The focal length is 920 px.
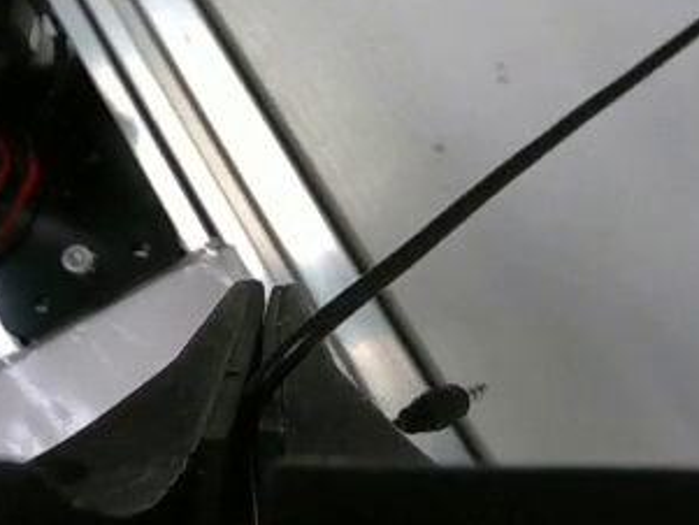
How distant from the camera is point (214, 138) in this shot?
344mm

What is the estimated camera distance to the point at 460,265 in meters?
0.34

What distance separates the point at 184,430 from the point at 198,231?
0.25 metres

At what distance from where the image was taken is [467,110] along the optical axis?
13.84 inches

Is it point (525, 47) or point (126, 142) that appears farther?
point (525, 47)

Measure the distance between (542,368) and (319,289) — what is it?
0.277ft

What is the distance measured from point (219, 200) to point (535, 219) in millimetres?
118

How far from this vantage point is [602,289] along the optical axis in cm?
34.1

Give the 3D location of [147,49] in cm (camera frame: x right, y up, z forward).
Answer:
(-8.0, 8.4, 35.0)

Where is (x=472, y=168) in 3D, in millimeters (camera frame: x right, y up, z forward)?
(46, 36, 347)

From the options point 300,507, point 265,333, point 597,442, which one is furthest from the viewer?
point 597,442

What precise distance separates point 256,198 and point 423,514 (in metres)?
0.31

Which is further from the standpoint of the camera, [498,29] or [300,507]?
[498,29]

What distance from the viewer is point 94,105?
0.34 meters

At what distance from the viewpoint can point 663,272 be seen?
343 millimetres

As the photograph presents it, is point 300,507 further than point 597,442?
No

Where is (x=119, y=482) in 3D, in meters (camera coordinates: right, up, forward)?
(-0.018, -0.017, 0.072)

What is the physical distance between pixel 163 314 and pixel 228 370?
225 millimetres

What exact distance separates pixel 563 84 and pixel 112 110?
17.4 centimetres

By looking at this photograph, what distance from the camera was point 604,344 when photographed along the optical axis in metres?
0.34

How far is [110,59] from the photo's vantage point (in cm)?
34.7

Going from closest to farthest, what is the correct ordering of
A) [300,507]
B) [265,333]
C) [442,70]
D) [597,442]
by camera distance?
[300,507]
[265,333]
[597,442]
[442,70]

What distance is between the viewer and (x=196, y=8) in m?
0.35
